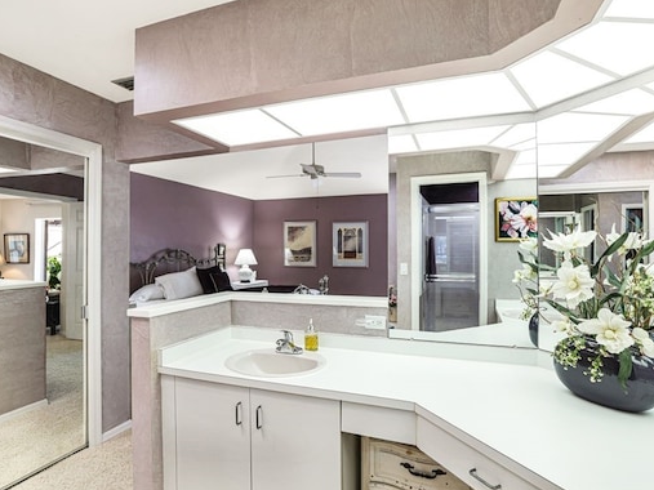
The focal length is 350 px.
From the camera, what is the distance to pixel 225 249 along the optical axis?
586 centimetres

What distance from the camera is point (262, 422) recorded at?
4.92 feet

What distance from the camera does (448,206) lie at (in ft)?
5.83

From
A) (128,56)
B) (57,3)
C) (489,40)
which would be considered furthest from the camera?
(128,56)

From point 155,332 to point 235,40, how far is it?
1.35 m

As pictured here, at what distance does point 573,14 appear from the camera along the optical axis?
36.6 inches

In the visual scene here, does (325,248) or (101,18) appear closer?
(101,18)

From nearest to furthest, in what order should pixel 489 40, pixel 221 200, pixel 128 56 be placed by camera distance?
1. pixel 489 40
2. pixel 128 56
3. pixel 221 200

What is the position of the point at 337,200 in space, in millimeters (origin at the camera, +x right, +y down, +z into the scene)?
(196, -782, 6223)

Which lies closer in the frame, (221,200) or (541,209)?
(541,209)

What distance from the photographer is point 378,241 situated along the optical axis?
19.6 feet

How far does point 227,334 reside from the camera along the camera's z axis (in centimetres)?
215

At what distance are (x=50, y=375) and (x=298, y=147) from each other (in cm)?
308

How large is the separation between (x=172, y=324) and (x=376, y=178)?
4116 mm

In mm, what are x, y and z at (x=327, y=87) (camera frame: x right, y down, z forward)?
(3, -599, 1345)

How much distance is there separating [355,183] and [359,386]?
14.8ft

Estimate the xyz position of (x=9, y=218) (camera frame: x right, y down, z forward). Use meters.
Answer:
(-1.86, -0.15, 2.15)

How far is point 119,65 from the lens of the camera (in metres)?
2.06

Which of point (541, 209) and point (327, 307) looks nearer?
point (541, 209)

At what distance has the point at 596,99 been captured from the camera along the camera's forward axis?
4.40 ft

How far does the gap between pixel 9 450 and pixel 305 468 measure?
7.10 ft

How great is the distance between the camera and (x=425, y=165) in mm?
1833

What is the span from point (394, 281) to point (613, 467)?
118 centimetres
